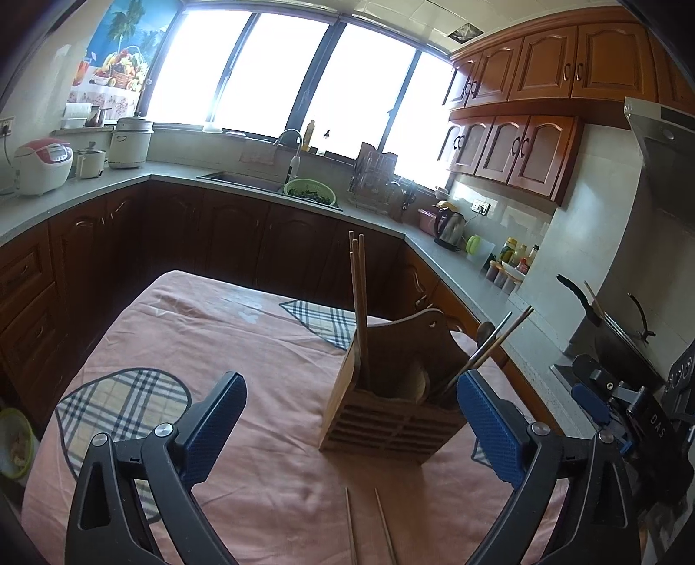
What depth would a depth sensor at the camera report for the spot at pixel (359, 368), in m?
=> 0.24
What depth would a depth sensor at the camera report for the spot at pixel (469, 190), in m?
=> 1.78
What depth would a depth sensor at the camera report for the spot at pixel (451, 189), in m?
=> 2.01
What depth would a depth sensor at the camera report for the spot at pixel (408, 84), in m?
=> 1.80
